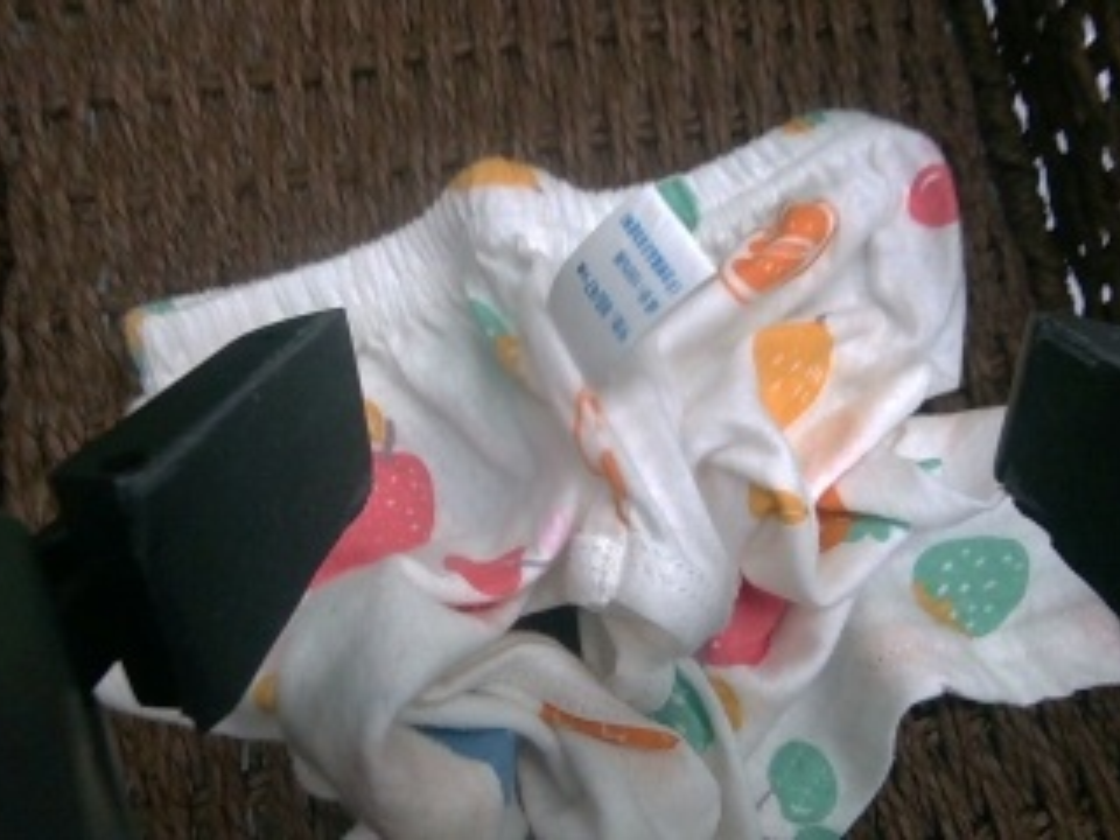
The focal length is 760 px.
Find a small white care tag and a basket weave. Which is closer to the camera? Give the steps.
Small white care tag: pixel (638, 267), depth ≈ 11.3 cm
Basket weave: pixel (152, 148), depth ≈ 16.8 cm
Depths: 11.3 < 16.8
Closer to the camera: small white care tag
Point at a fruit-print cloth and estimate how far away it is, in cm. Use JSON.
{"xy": [785, 544], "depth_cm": 13.9}
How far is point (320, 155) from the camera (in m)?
0.172
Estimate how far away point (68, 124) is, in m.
0.166
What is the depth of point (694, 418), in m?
0.143
